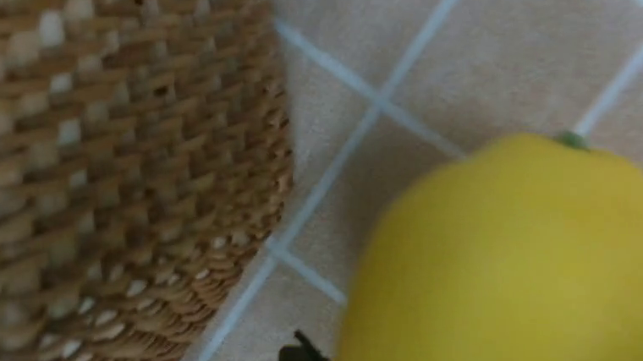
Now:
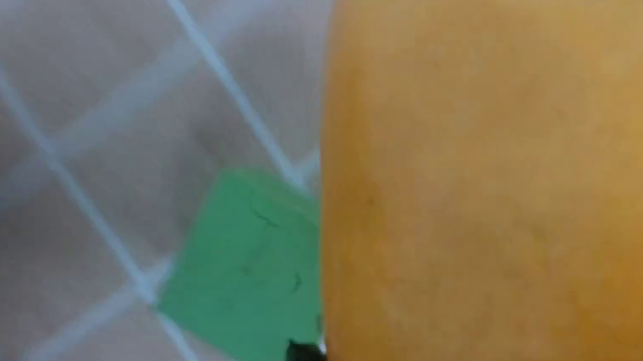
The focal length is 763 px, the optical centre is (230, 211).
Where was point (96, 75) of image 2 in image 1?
out of view
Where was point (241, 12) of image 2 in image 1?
out of view
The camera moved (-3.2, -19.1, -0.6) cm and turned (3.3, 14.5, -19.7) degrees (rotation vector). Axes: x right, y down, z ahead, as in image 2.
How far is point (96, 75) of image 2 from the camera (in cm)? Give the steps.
Same point in image 1: out of view, so can't triangulate
Depth ≈ 20.0 cm
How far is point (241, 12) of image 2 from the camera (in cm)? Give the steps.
Same point in image 1: out of view, so can't triangulate
Depth ≈ 19.1 cm
